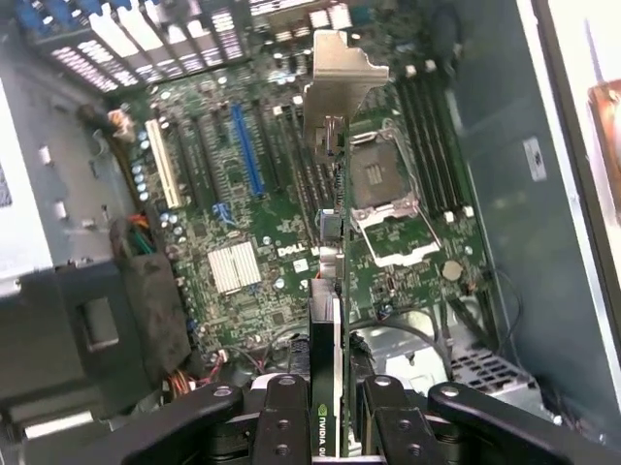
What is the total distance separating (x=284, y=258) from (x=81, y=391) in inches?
7.96

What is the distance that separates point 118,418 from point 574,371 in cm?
33.4

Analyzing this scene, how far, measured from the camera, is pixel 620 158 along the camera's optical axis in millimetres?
404

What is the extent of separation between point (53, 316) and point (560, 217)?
0.33 metres

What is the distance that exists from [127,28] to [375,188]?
0.818 ft

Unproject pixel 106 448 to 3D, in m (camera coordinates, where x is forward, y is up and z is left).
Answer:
(0.075, -0.042, 0.040)

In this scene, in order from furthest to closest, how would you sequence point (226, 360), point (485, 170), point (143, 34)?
point (226, 360) → point (485, 170) → point (143, 34)

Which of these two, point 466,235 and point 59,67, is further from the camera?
point 466,235

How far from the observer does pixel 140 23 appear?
11.00 inches

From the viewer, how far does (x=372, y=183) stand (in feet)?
1.26

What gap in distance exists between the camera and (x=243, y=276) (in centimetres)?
37.4

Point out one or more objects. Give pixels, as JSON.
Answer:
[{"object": "bright bare-metal end bracket", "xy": [343, 77]}, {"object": "gpu", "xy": [329, 290]}]

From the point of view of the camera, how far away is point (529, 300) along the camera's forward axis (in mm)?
331

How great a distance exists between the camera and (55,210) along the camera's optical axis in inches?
9.92

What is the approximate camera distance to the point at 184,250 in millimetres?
380

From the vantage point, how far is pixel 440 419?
95mm

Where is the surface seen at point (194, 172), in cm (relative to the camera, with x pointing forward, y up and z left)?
(37.9, 6.4, 11.4)
